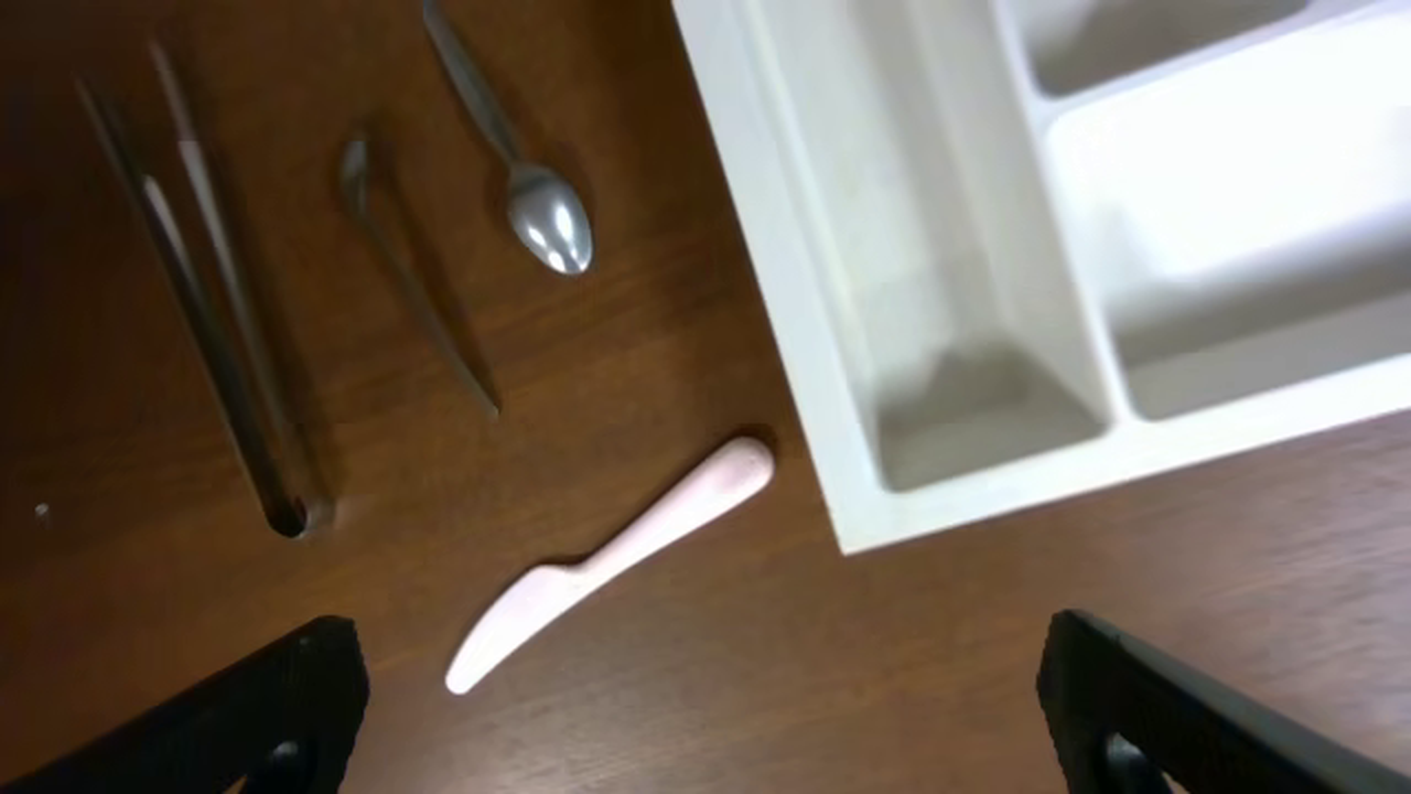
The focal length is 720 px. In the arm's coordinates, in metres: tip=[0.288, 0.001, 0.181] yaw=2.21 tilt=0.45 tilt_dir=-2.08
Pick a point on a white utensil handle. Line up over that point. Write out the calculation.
White utensil handle: pixel (733, 475)
Going straight down, the gripper lands at: (798, 461)
Error right in the picture ≈ -0.025 m
Error up in the picture ≈ -0.005 m
Picture right, in the arm's axes = (cos(yaw), sin(yaw)) = (cos(2.21), sin(2.21)) = (-0.597, 0.803)
Picture up, in the arm's axes = (-sin(yaw), cos(yaw)) = (-0.803, -0.597)
Move = error right × picture right + error up × picture up = -0.025 × (-0.597, 0.803) + (-0.005) × (-0.803, -0.597) = (0.019, -0.017) m
New position = tip + move = (0.288, 0.001) + (0.019, -0.017) = (0.307, -0.016) m
Length of the move = √(0.019² + (-0.017)²) = 0.025 m
Lined up before the move (within 0.02 m)? 0.025 ≥ 0.02, so no
